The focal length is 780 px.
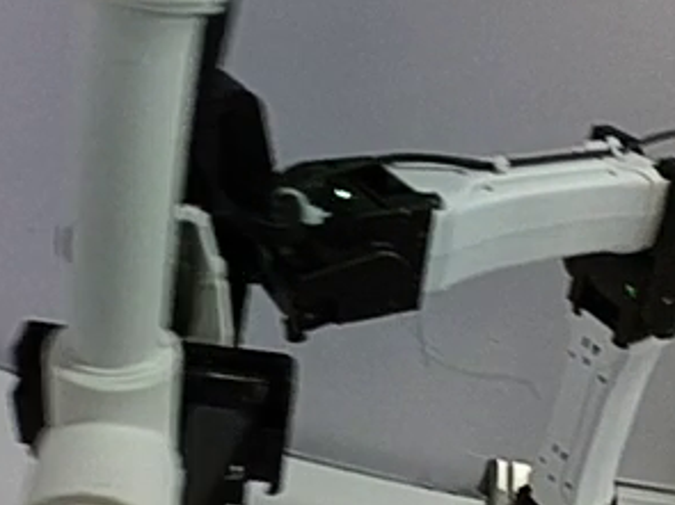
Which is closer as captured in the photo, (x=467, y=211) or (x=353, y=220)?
(x=353, y=220)

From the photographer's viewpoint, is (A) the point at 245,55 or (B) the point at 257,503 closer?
(A) the point at 245,55

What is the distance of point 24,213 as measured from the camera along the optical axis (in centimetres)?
84.7

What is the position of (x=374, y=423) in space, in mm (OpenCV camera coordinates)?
(41, 194, 870)

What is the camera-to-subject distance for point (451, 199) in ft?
1.222

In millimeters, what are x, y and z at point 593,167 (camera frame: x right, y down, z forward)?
(147, -47, 429)

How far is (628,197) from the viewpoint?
0.431 m

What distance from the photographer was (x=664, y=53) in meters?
0.649

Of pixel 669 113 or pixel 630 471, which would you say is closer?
pixel 669 113

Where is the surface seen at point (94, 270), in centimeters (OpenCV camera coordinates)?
(-5.3, 0.5, 16.7)

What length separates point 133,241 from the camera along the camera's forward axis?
164 millimetres

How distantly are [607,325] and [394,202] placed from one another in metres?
0.239

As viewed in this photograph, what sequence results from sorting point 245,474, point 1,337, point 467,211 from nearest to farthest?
point 245,474
point 467,211
point 1,337

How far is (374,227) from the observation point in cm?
34.9

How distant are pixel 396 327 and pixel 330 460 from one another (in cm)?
19.7

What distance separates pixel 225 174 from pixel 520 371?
0.567m

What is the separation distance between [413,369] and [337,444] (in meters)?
0.139

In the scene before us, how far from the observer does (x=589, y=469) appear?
1.875 ft

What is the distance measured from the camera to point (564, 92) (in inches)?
26.76

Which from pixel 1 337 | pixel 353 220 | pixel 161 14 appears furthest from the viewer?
pixel 1 337

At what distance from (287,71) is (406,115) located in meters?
0.119

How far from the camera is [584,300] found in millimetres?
536

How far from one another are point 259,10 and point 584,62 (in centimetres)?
30.3
